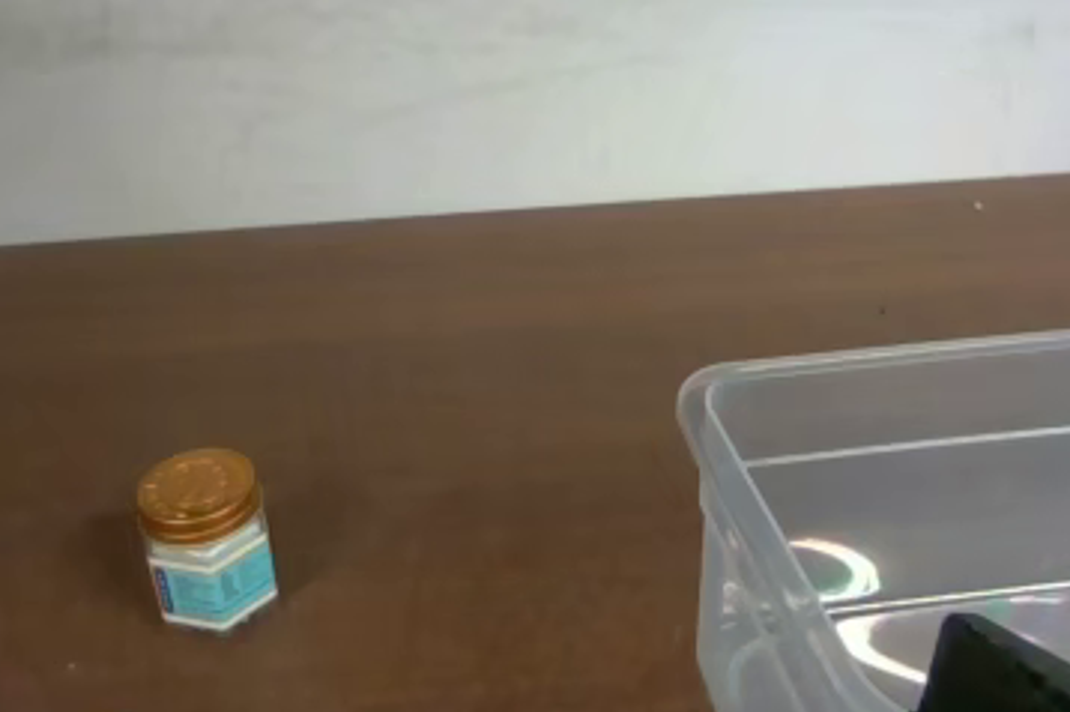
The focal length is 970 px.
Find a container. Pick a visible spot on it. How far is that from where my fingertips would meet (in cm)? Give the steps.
Where the fingertips would meet: at (453, 671), depth ≈ 9.5 cm
Container: at (198, 495), depth ≈ 30.8 cm
Forward = object depth - fingertip depth = 30.8 - 9.5 = 21.3 cm
Right of the fingertips ≈ -8.3 cm
Down from the fingertips ≈ 1.9 cm
Total distance = √(forward² + right² + down²) = √(21.3² + (-8.3)² + 1.9²) = 22.9 cm
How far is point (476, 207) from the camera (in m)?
0.63
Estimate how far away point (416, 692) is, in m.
0.30
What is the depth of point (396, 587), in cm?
34.2
